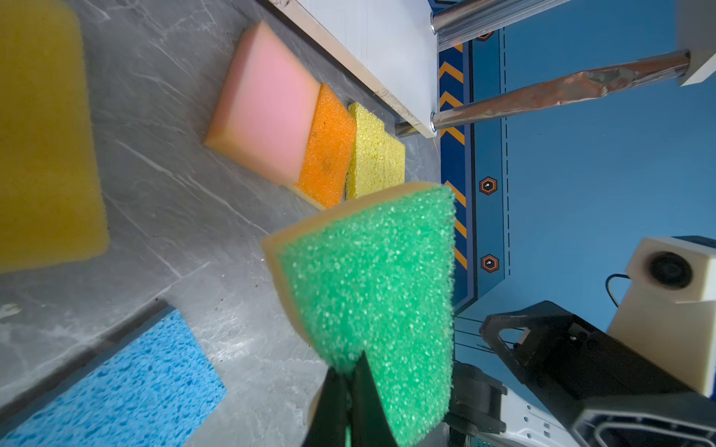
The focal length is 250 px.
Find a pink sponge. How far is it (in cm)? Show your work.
Location: (259, 129)
Edge pixels: (223, 87), (312, 117)
Apparent size = sqrt((312 - 223)^2 + (117 - 87)^2) = 94 px
True size: about 7.5 cm
Distance = focal length * true size / apparent size = 250 * 7.5 / 94 = 19.9 cm
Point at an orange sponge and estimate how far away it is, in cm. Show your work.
Location: (322, 182)
Edge pixels: (317, 202), (340, 102)
Apparent size = sqrt((340 - 317)^2 + (202 - 102)^2) = 103 px
True size: about 11.4 cm
Distance = focal length * true size / apparent size = 250 * 11.4 / 103 = 27.7 cm
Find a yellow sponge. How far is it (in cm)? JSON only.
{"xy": [53, 221], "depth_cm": 11.1}
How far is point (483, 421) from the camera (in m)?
0.359
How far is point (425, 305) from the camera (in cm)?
10.6
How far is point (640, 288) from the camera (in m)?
0.169
